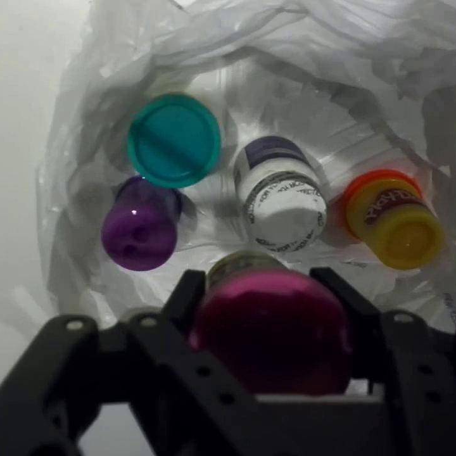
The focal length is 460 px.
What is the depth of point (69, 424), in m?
0.112
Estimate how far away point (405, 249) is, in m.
0.268
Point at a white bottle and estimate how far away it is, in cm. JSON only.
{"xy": [281, 200], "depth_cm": 22.9}
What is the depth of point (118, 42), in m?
0.245
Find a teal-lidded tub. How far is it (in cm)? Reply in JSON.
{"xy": [176, 139], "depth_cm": 25.1}
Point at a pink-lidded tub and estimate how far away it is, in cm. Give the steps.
Position in the image: (272, 332)
Edges: (192, 329), (349, 333)
Span in the image = sqrt((349 - 192)^2 + (333 - 329)^2) = 157 px
Real span: about 4.6 cm
Distance from the camera = focal length * real span / span in the image = 460 * 4.6 / 157 = 13.5 cm
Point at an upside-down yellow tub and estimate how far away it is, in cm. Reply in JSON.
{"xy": [396, 219], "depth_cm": 26.1}
